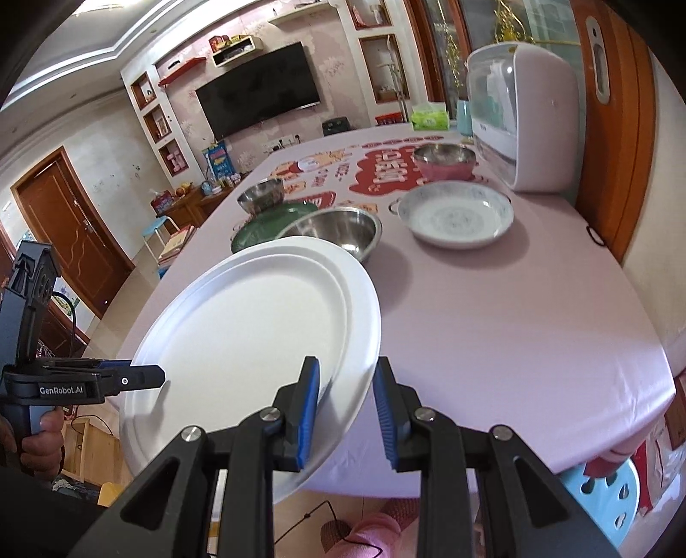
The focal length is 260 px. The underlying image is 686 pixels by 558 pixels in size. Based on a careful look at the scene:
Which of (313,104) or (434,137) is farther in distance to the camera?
(313,104)

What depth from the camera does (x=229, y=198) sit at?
736mm

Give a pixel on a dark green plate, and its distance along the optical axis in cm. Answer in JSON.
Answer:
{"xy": [262, 228], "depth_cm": 48.9}

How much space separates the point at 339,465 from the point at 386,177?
0.537 m

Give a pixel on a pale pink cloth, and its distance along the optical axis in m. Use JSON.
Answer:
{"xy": [493, 326], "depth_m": 0.235}

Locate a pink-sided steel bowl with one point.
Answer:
(446,161)

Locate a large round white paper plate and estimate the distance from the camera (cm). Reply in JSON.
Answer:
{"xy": [240, 339], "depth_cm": 18.3}

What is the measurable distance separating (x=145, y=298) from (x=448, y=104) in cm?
298.9

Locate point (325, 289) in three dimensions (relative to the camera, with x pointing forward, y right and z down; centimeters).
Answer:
(18.7, -1.4, -0.5)

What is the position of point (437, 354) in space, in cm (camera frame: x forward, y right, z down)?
(23.4, 8.8, 5.5)

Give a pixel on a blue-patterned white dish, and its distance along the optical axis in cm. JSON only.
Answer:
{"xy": [455, 215], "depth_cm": 36.5}

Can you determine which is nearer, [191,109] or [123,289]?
[191,109]

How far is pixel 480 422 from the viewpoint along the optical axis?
7.06 inches

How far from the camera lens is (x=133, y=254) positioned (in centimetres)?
273.3

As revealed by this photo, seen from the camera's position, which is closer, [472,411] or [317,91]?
[472,411]

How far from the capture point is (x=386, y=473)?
17.3 cm

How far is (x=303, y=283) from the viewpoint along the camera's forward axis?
20.2 cm

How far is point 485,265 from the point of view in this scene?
0.292m

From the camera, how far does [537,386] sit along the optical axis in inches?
7.09

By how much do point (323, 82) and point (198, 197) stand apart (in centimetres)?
161.3

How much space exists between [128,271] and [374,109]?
3.459 metres

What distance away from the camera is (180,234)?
1164 mm
